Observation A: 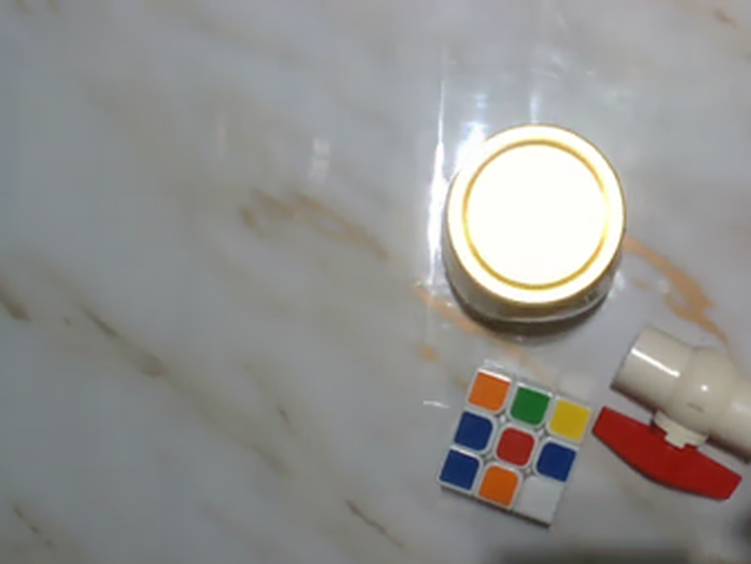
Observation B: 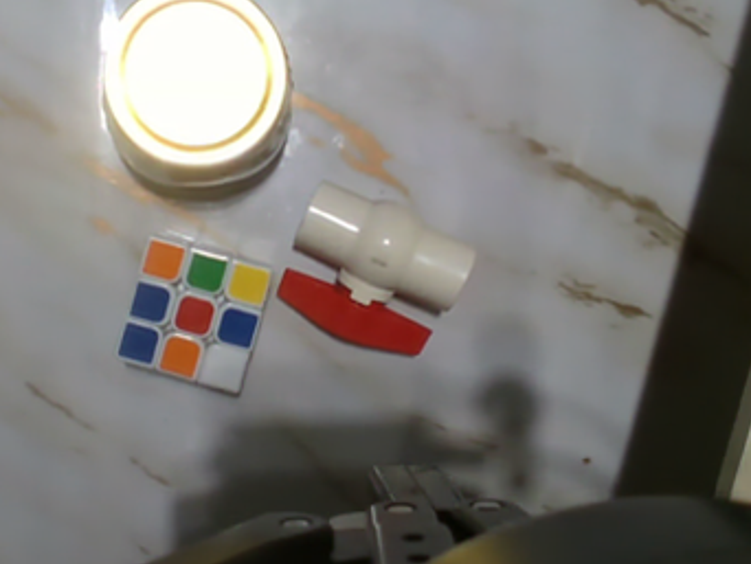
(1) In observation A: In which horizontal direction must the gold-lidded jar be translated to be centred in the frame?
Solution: left
